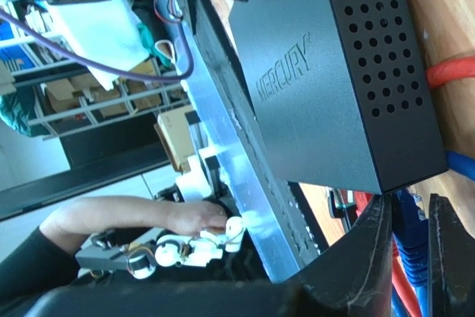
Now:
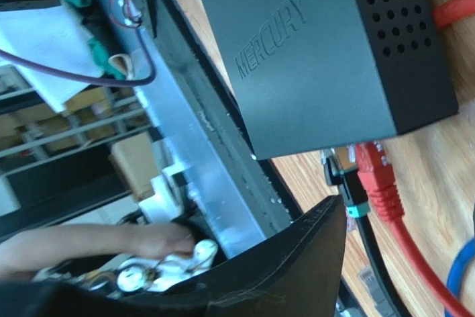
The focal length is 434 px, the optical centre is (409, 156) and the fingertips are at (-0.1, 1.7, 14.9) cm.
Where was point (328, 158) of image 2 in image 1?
[332, 191]
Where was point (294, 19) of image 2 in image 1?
[300, 64]
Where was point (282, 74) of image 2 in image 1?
[291, 109]
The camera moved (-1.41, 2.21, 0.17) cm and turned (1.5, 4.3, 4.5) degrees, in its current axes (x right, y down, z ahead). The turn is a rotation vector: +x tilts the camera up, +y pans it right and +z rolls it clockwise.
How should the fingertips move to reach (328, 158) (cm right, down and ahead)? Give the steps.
Match in image 1: (332, 191)
Lens distortion: small
With the camera's turn undone = (332, 191) rotated by (-1.5, -4.3, -4.5) degrees = (301, 210)
Disparity in y = 210 - 158 = 52 px
Pixels from centre = 210 - 156 = 54 px
Depth = (focal length × move down - pixels from centre × move ahead) / disparity = (434 × 2.21 - 54 × 0.17) / 52 = (959.14 - 9.18) / 52 = 949.96 / 52 = 18.3 cm
Right of the camera = (x - centre x) × depth / focal length = (328 - 409) × 18.3 / 434 = -3.4 cm
Down from the camera = (y - centre y) × depth / focal length = (158 - 156) × 18.3 / 434 = 0.1 cm
From the fingertips = (right, down, depth) - fingertips = (-3.4, 0.1, 18.3) - (-0.1, 1.7, 14.9) = (-3.3, -1.6, 3.4) cm
Would closing now pinch that exact spot? no
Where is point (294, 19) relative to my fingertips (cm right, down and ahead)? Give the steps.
Match in image 1: (300, 64)
Lens distortion: small
With the camera's turn undone = (300, 64) rotated by (-1.5, -4.3, -4.5) degrees = (259, 84)
Disparity in y = 84 - 19 = 65 px
Pixels from centre = 84 - 156 = -72 px
Depth = (focal length × move down - pixels from centre × move ahead) / disparity = (434 × 2.21 - (-72) × 0.17) / 65 = (959.14 - (-12.24)) / 65 = 971.38 / 65 = 14.9 cm
Right of the camera = (x - centre x) × depth / focal length = (294 - 409) × 14.9 / 434 = -3.9 cm
Down from the camera = (y - centre y) × depth / focal length = (19 - 156) × 14.9 / 434 = -4.7 cm
From the fingertips = (right, down, depth) - fingertips = (-3.9, -4.7, 14.9) - (-0.1, 1.7, 14.9) = (-3.8, -6.4, 0.0) cm
Would closing now pinch that exact spot? no
